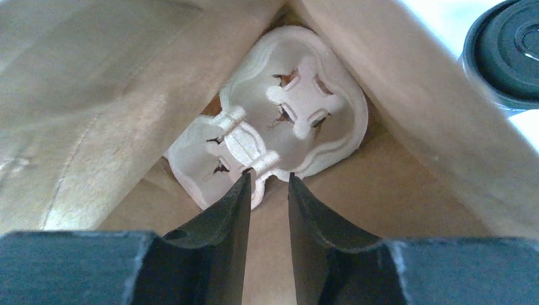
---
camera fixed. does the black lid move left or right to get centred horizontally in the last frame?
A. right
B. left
B. left

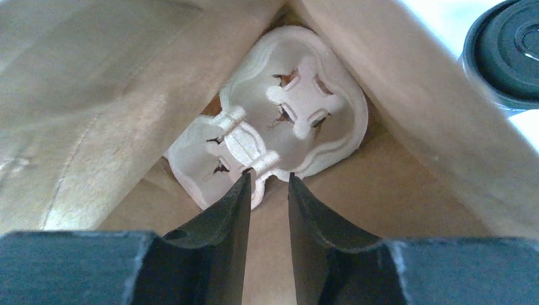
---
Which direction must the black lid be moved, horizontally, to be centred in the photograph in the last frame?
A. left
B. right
A. left

